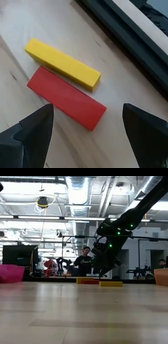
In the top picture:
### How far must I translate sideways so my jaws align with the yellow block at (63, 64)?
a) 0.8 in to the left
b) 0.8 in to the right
a)

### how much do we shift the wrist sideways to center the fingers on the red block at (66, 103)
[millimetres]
16 mm to the left

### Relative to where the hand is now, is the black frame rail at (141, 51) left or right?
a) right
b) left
a)

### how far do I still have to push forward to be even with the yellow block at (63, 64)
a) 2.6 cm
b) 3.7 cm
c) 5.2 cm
b)

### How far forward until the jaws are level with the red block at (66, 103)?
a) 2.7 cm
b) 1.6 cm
a)

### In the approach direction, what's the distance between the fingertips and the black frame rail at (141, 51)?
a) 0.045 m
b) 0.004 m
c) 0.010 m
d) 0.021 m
a)

